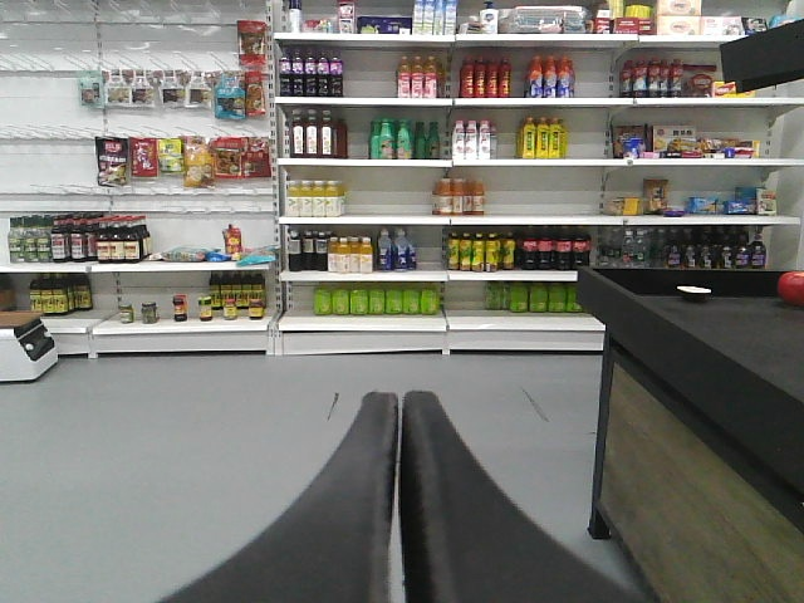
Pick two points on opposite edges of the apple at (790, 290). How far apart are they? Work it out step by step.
Physical size: about 7.6 cm
Edge pixels: (790, 271), (790, 303)
Apparent size = 303 - 271 = 32 px
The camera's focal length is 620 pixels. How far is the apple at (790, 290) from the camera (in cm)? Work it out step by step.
Distance from the camera = focal length * physical size / apparent size = 620 * 7.6 / 32 = 147.2 cm
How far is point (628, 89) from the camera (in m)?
3.18
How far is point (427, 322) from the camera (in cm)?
327.4
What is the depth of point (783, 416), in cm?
78.8
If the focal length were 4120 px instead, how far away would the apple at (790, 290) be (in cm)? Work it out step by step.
Distance from the camera = focal length * physical size / apparent size = 4120 * 7.6 / 32 = 978.5 cm
